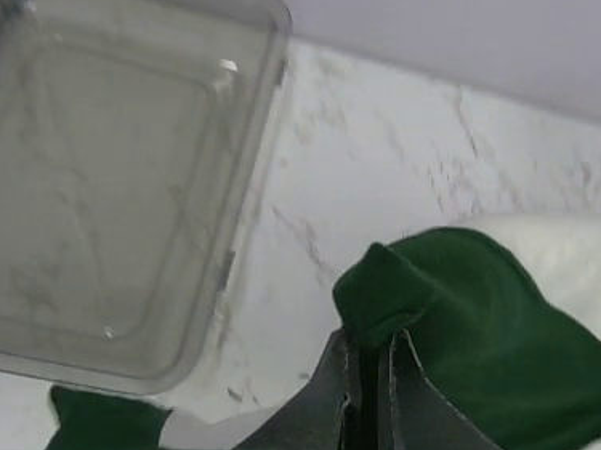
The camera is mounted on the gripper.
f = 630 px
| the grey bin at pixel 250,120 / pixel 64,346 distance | 28.8 centimetres. |
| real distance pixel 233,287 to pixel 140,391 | 12.4 centimetres. |
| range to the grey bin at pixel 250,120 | 67.8 centimetres. |
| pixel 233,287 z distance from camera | 59.7 centimetres. |
